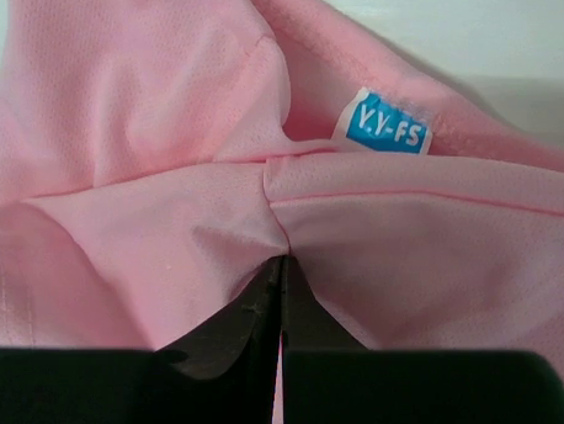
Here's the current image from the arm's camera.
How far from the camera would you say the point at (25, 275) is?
173mm
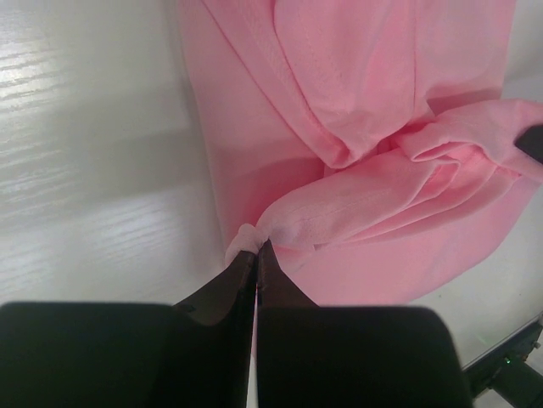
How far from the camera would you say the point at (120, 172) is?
148mm
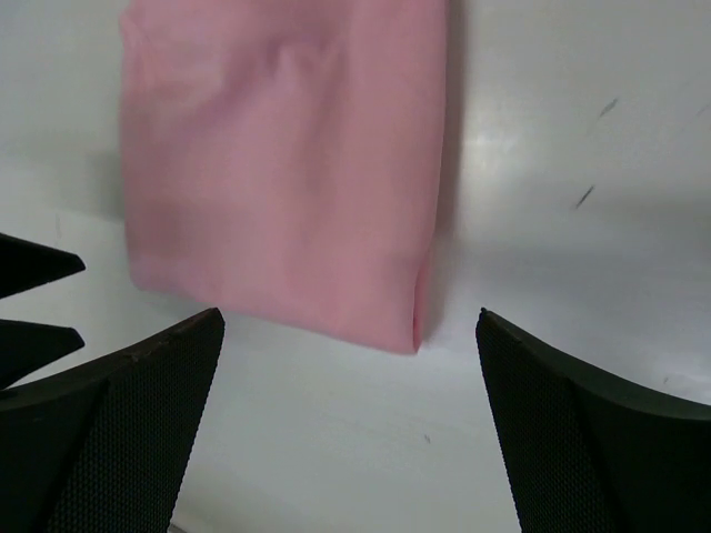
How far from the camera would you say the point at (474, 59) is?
194mm
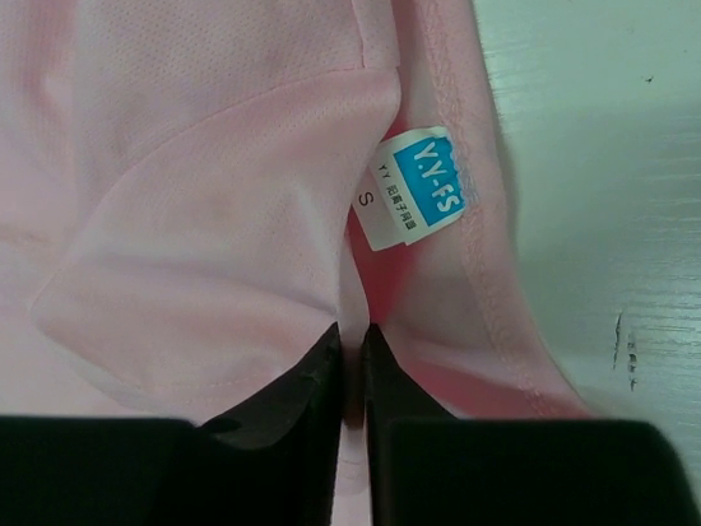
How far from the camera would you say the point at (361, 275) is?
147mm
